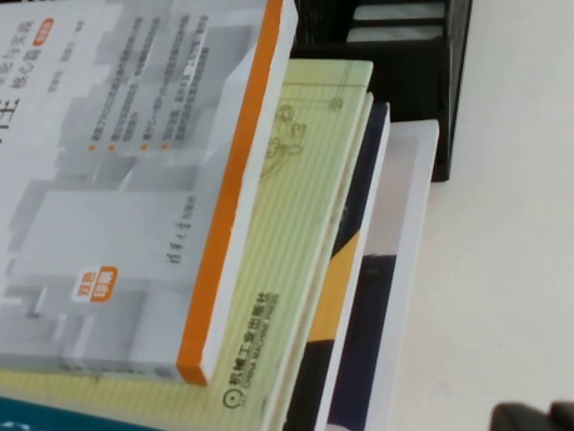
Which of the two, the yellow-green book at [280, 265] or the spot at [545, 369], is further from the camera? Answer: spot at [545, 369]
